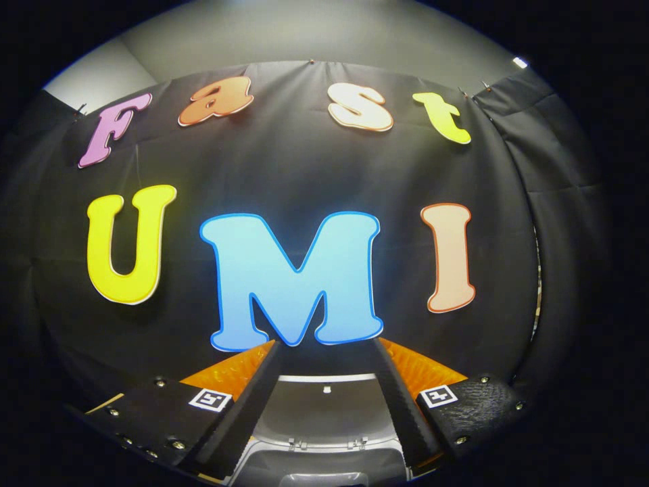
The range from the camera to the point at <351, 251> is 15.1 inches.
The depth of the point at <190, 312> is 12.7 inches.
The camera's distance to the point at <405, 343> comes out to 15.4 inches.
Comparing the point at <473, 332> and the point at <144, 215>, the more distant object is the point at <473, 332>.
The distance from the camera to the point at <300, 199> is 15.1 inches.
